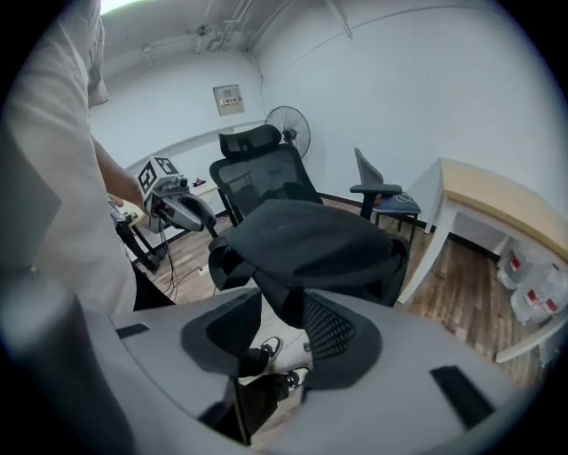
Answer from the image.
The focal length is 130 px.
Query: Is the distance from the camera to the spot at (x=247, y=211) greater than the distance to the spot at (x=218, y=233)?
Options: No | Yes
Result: No
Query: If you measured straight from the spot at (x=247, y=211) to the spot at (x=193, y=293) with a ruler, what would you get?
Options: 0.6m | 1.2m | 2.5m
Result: 1.2m
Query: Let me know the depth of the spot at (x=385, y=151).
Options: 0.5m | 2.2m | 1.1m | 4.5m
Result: 1.1m
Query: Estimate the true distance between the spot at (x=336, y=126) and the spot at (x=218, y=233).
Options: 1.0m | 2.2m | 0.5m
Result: 2.2m
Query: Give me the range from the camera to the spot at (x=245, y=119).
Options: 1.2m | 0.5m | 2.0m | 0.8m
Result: 2.0m
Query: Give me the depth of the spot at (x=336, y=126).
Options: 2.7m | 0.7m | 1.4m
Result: 1.4m
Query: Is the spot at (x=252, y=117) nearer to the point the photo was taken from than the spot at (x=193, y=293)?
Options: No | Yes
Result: No
